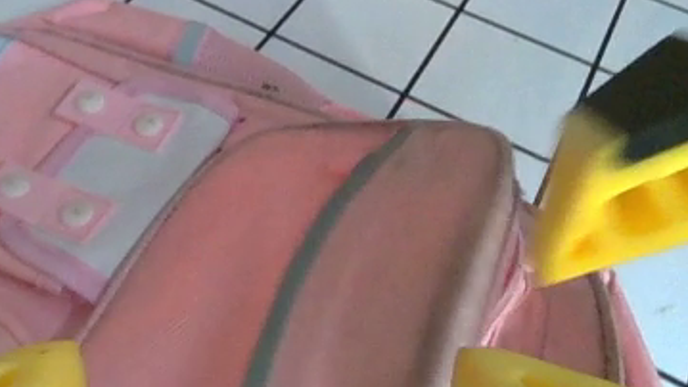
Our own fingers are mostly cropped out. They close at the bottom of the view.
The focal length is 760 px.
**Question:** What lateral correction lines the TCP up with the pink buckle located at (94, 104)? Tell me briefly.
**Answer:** About 0.082m left.

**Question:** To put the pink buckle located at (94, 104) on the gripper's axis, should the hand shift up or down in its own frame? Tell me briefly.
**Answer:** Move down.

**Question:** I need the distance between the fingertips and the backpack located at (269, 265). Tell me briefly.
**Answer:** Roughly 0.213m.

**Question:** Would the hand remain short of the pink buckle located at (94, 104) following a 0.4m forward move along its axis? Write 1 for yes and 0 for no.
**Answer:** 0

